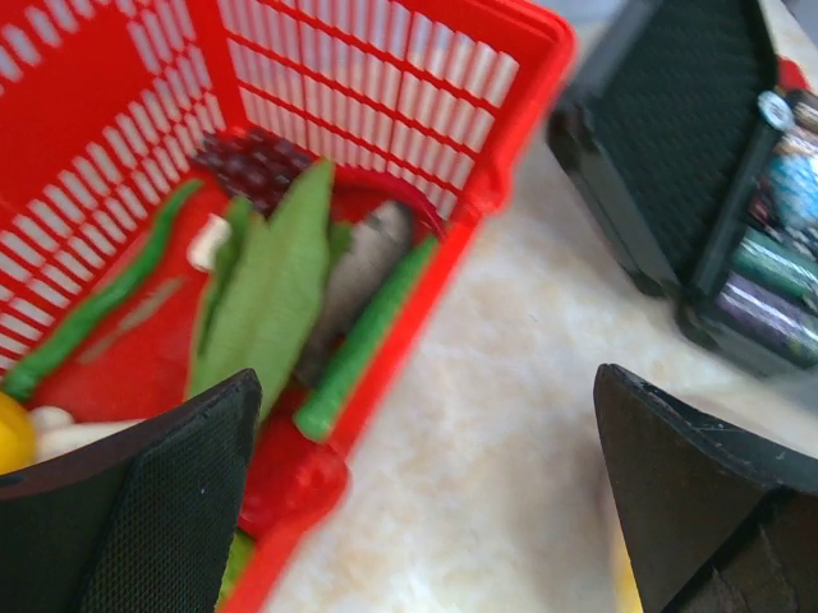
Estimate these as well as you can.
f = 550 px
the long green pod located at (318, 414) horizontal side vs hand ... left
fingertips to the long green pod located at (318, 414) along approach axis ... 108 mm
